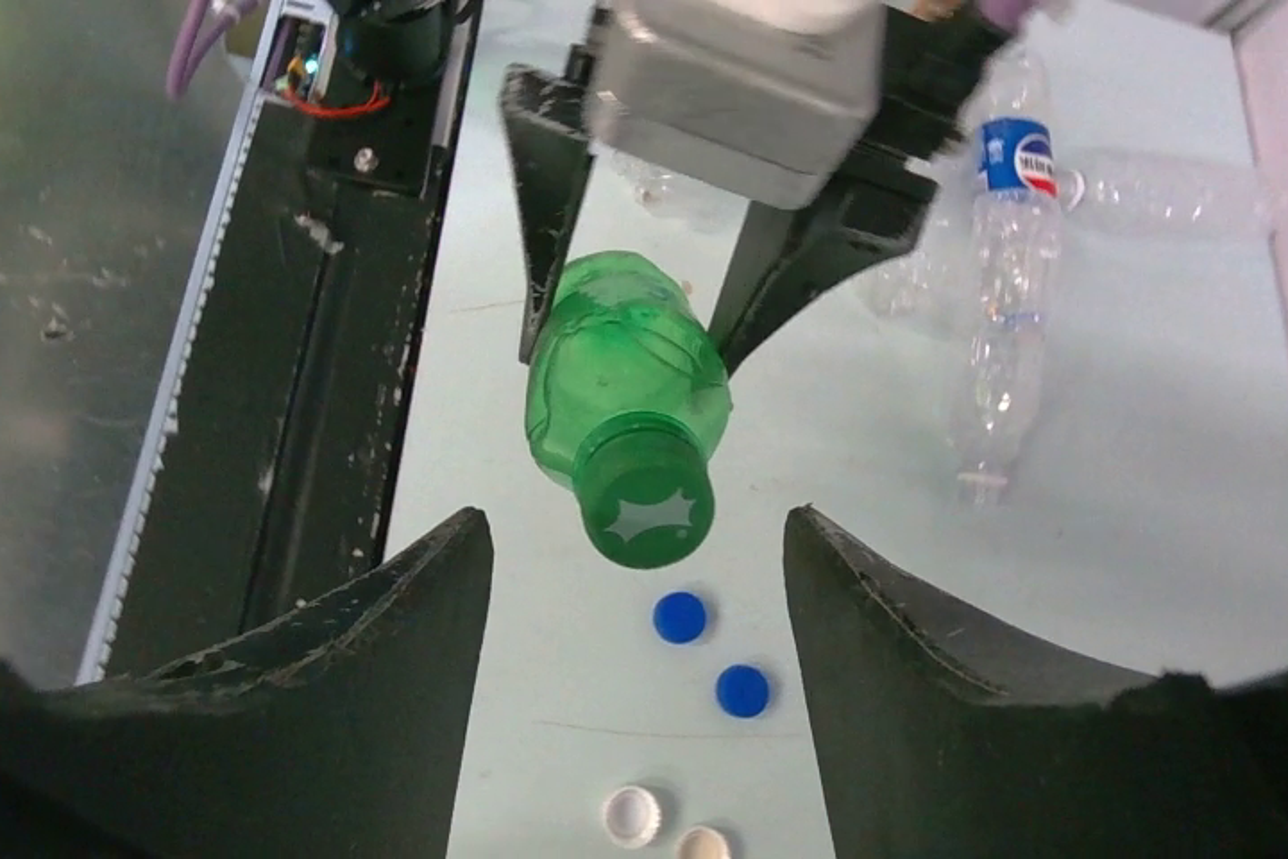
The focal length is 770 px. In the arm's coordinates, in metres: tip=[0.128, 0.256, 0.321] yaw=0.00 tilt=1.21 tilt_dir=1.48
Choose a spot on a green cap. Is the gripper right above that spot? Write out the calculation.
Green cap: pixel (644, 493)
Spot straight below the gripper: (614, 539)
Gap right in the image ≈ 0.005 m
Gap up in the image ≈ 0.009 m
Image right, in the arm's axes = (cos(yaw), sin(yaw)) = (cos(0.00), sin(0.00)) = (1.000, 0.000)
Image up, in the arm's axes = (-sin(yaw), cos(yaw)) = (0.000, 1.000)
Move = gap right × image right + gap up × image up = 0.005 × (1.000, 0.000) + 0.009 × (0.000, 1.000) = (0.005, 0.009) m
New position = tip + move = (0.128, 0.256) + (0.005, 0.009) = (0.133, 0.265) m
Distance to move = √(0.005² + 0.009²) = 0.010 m
Lined up (within 0.02 m)? 0.010 < 0.02, so yes
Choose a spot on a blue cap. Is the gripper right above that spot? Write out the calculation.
Blue cap: pixel (680, 609)
Spot straight below the gripper: (614, 539)
Gap right in the image ≈ 0.098 m
Gap up in the image ≈ 0.010 m (measured in the arm's xy plane; from this camera angle, the point appears below the landing spot)
Image right, in the arm's axes = (cos(yaw), sin(yaw)) = (cos(0.00), sin(0.00)) = (1.000, 0.000)
Image up, in the arm's axes = (-sin(yaw), cos(yaw)) = (0.000, 1.000)
Move = gap right × image right + gap up × image up = 0.098 × (1.000, 0.000) + 0.010 × (0.000, 1.000) = (0.098, 0.010) m
New position = tip + move = (0.128, 0.256) + (0.098, 0.010) = (0.226, 0.266) m
Distance to move = √(0.098² + 0.010²) = 0.099 m
Lined up (within 0.02 m)? 0.099 ≥ 0.02, so no
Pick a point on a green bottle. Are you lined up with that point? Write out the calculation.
Green bottle: pixel (628, 394)
Spot straight below the gripper: (614, 539)
Gap right in the image ≈ 0.005 m
Gap up in the image ≈ 0.038 m
Image right, in the arm's axes = (cos(yaw), sin(yaw)) = (cos(0.00), sin(0.00)) = (1.000, 0.000)
Image up, in the arm's axes = (-sin(yaw), cos(yaw)) = (0.000, 1.000)
Move = gap right × image right + gap up × image up = 0.005 × (1.000, 0.000) + 0.038 × (0.000, 1.000) = (0.005, 0.038) m
New position = tip + move = (0.128, 0.256) + (0.005, 0.038) = (0.133, 0.294) m
Distance to move = √(0.005² + 0.038²) = 0.038 m
Lined up (within 0.02 m)? 0.038 ≥ 0.02, so no
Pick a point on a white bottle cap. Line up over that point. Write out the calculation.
White bottle cap: pixel (628, 813)
Spot straight below the gripper: (614, 539)
Gap right in the image ≈ 0.068 m
Gap up in the image ≈ -0.101 m
Image right, in the arm's axes = (cos(yaw), sin(yaw)) = (cos(0.00), sin(0.00)) = (1.000, 0.000)
Image up, in the arm's axes = (-sin(yaw), cos(yaw)) = (0.000, 1.000)
Move = gap right × image right + gap up × image up = 0.068 × (1.000, 0.000) + (-0.101) × (0.000, 1.000) = (0.068, -0.101) m
New position = tip + move = (0.128, 0.256) + (0.068, -0.101) = (0.196, 0.155) m
Distance to move = √(0.068² + (-0.101)²) = 0.122 m
Lined up before the move (within 0.02 m)? 0.122 ≥ 0.02, so no
